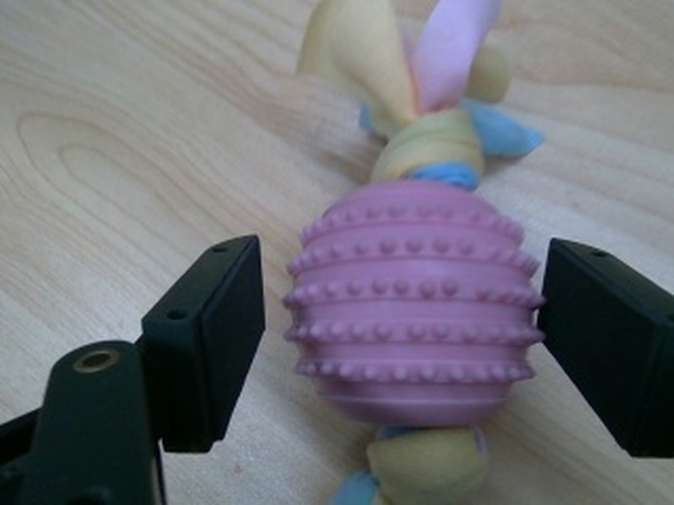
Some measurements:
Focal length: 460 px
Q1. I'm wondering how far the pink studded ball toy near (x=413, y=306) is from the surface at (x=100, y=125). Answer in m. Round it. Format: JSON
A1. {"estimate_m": 0.14}

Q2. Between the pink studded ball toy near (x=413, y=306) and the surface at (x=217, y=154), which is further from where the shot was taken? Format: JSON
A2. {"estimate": "surface at (x=217, y=154)"}

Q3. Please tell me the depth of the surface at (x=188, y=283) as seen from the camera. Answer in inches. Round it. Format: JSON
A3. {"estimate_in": 3}

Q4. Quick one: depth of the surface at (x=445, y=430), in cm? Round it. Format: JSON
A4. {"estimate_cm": 7}

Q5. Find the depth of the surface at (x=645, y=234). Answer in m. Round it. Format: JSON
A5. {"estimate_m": 0.13}

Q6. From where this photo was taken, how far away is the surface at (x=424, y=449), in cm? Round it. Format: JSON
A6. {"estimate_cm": 7}

